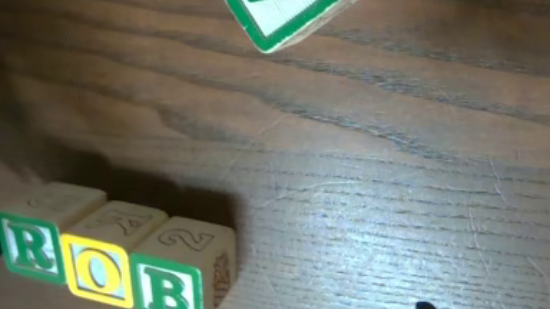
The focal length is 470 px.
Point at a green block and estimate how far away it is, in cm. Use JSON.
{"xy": [166, 283], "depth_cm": 17.2}
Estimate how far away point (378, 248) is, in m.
0.182
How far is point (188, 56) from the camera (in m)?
0.171
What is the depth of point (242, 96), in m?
0.172
